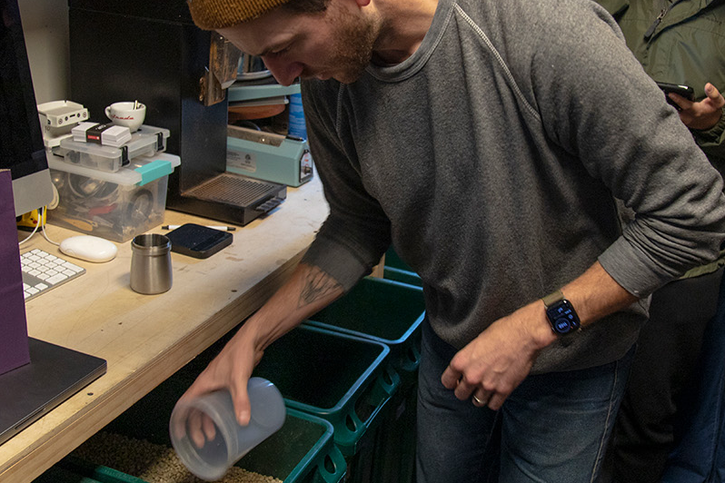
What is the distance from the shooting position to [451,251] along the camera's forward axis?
1233 mm

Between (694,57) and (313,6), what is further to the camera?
(694,57)

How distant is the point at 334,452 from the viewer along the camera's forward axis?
1.50 m

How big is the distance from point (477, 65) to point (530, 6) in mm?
99

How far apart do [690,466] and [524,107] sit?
1684 millimetres

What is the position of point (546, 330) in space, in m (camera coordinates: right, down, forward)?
(0.24, 0.12, 1.14)

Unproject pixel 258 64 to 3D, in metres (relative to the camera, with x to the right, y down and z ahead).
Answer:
(-0.27, -0.46, 2.21)

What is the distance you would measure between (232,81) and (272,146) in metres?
0.21

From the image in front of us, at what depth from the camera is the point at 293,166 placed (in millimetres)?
2074

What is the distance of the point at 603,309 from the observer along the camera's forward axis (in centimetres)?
115

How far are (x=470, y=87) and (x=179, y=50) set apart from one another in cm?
87

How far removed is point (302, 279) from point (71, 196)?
2.13 ft

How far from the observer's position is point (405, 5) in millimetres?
1087

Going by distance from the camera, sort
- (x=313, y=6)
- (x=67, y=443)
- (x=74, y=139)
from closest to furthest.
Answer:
(x=313, y=6)
(x=67, y=443)
(x=74, y=139)

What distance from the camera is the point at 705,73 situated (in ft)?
5.76

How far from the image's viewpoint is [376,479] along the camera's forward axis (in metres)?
1.80

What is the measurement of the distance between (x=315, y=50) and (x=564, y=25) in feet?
1.03

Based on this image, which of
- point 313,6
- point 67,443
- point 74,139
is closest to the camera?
point 313,6

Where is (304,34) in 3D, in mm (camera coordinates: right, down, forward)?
(-68, -244, 997)

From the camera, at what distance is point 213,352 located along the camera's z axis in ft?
6.51

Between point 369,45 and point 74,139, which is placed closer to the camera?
point 369,45

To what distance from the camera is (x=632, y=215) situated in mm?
1267

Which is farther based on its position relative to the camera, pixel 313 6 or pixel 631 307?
pixel 631 307
